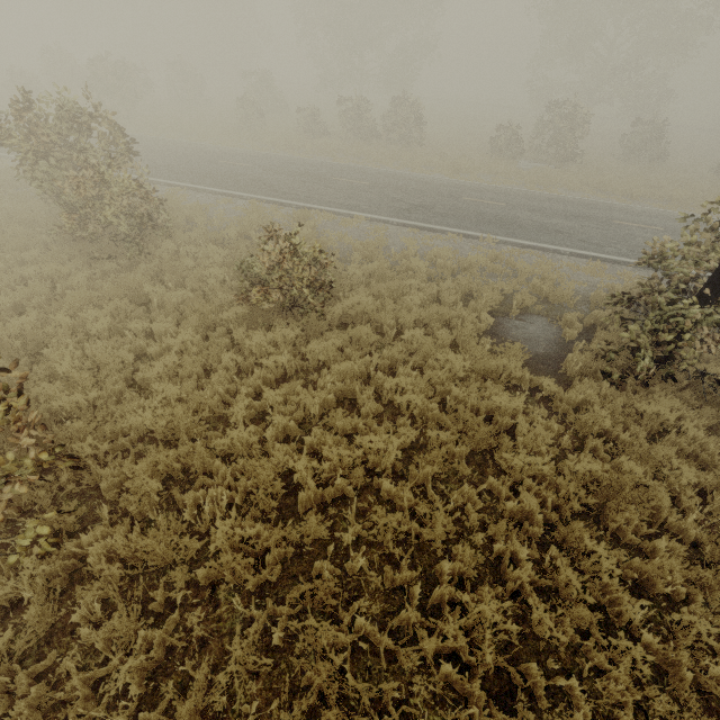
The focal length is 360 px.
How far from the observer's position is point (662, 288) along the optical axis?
6.63 metres

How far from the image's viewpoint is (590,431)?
6.15 metres

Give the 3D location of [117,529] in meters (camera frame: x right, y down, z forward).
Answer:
(-2.81, 1.96, 4.17)

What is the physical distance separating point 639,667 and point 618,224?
14939mm

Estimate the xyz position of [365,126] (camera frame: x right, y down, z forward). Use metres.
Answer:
(0.32, -14.94, 23.05)

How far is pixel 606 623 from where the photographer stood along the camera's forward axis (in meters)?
4.12

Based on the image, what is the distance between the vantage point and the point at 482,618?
12.2ft

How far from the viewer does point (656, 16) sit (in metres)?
26.7

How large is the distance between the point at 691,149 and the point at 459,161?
26.3m

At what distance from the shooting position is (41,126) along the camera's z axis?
9242 mm

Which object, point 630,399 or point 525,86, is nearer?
point 630,399

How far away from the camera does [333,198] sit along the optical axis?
14.2m

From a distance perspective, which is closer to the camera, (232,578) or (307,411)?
(232,578)

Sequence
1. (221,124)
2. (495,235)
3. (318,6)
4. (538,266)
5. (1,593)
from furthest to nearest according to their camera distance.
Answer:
(318,6)
(221,124)
(495,235)
(538,266)
(1,593)

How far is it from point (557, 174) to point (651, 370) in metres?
18.0

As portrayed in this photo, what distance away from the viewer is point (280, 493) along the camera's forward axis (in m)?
4.83

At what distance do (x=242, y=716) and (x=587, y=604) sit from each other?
3800mm

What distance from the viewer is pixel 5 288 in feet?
25.6

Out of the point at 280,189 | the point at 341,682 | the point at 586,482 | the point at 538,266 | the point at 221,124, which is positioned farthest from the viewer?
the point at 221,124

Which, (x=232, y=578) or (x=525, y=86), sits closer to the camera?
(x=232, y=578)

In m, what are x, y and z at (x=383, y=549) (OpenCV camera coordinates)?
(0.29, 2.41, 4.59)
